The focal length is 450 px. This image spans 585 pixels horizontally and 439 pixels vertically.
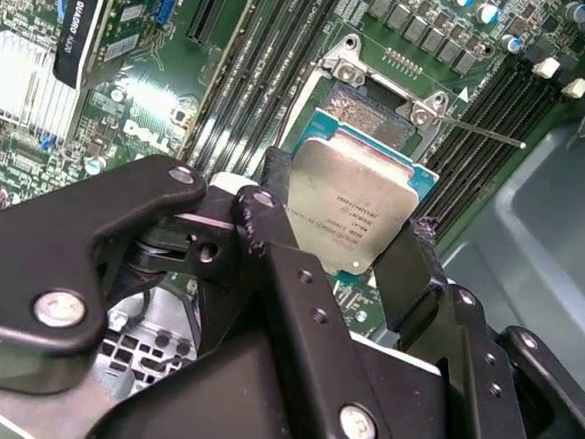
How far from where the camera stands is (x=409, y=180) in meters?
0.142

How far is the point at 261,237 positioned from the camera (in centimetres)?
9.6

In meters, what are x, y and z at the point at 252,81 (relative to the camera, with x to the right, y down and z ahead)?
(-0.020, -0.071, 0.235)

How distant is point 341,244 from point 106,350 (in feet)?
0.773

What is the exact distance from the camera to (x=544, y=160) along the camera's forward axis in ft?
0.806

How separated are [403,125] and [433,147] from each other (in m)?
0.024

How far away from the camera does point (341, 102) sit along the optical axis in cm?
23.8

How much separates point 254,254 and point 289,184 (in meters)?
0.041

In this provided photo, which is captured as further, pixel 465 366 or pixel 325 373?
pixel 465 366

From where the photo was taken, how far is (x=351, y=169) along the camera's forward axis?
138 millimetres

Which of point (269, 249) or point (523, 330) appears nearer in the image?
point (269, 249)

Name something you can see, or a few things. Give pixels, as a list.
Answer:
- locking levers (493, 135)

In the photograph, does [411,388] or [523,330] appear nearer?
[411,388]

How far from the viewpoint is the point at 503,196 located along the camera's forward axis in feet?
0.853

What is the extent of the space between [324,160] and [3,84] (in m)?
0.190

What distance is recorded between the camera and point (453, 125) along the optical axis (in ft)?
0.805

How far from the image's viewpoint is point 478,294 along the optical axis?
23.9 centimetres

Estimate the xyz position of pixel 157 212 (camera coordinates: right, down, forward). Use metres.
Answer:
(-0.027, -0.001, 0.092)
